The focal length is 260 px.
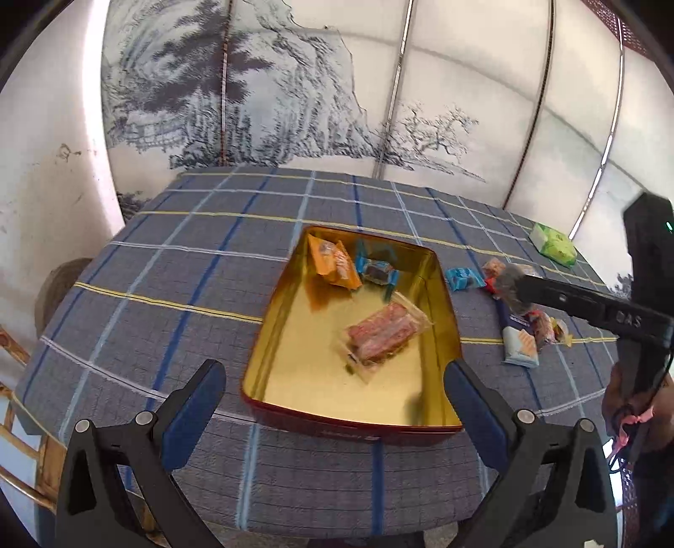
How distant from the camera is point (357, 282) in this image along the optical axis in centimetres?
31.2

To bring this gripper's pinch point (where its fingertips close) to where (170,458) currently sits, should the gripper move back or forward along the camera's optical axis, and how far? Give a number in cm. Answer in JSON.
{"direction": "back", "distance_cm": 7.7}

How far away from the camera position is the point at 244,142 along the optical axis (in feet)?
2.18

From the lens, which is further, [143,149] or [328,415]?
[143,149]

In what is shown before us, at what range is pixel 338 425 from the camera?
0.516 feet

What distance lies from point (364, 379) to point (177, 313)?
21.8cm

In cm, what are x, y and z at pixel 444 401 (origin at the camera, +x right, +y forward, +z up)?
(10.4, 21.6, -11.0)

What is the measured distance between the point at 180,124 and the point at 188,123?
0.095ft

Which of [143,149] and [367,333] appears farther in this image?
[143,149]

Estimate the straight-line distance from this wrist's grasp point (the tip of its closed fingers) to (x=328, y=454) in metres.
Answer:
0.11

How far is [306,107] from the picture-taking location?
0.61m

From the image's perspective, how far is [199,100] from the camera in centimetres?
54.0

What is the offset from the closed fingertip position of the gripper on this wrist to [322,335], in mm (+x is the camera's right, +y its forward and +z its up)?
(-13, 137, -16)

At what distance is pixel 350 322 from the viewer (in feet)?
0.94

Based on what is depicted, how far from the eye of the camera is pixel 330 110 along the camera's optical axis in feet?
2.05

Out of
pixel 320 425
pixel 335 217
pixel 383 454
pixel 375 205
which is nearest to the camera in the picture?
pixel 320 425

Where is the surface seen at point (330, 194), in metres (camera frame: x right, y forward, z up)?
(-0.012, 0.532, 0.198)

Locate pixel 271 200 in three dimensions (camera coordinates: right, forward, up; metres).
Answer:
(-0.127, 0.482, 0.170)

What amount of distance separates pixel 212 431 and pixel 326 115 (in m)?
0.77

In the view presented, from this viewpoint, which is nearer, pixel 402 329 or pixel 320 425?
pixel 320 425

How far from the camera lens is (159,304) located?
26.2 centimetres

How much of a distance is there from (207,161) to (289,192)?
1.338 feet

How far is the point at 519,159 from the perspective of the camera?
2.167ft

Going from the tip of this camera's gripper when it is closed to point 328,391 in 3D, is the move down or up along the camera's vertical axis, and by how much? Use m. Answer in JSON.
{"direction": "down", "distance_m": 0.060}

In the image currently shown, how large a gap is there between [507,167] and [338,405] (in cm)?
92.8

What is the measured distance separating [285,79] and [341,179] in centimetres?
35.0

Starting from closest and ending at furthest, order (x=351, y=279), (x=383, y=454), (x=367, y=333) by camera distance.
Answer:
(x=383, y=454)
(x=367, y=333)
(x=351, y=279)
